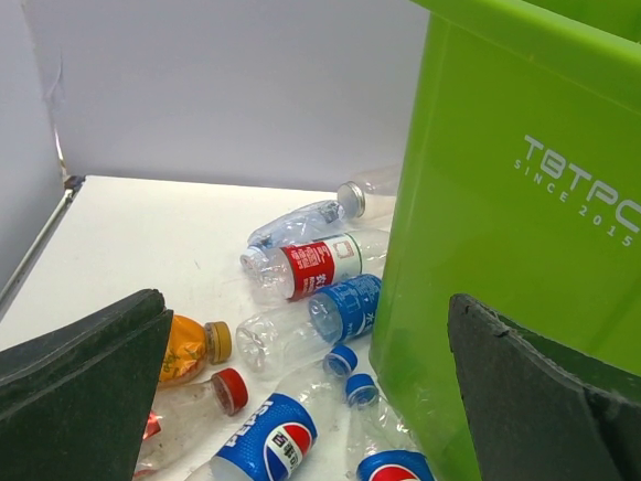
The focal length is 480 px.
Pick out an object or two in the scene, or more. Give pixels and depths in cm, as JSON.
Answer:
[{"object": "bin", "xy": [563, 230], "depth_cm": 24.4}]

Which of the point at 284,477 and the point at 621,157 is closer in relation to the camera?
the point at 621,157

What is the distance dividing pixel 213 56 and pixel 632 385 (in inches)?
25.86

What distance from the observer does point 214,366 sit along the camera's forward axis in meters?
0.494

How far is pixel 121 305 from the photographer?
0.125 meters

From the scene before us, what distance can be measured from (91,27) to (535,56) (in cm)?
58.8

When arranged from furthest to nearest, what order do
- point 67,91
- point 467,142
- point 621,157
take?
point 67,91
point 467,142
point 621,157

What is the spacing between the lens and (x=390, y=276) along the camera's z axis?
0.433m

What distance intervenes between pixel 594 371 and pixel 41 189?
2.440ft

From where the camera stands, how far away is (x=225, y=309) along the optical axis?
1.831 feet

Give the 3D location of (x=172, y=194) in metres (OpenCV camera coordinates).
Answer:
(-0.224, -0.069, 0.725)

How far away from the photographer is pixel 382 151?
0.745m

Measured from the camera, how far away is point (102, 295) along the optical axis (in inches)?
21.84

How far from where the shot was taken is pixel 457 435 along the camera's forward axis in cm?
38.8

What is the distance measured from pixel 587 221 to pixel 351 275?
0.359m

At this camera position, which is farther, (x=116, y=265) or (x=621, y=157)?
(x=116, y=265)

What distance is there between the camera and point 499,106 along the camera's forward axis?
0.262 m

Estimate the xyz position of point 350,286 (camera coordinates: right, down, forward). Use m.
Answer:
(0.032, 0.050, 0.519)
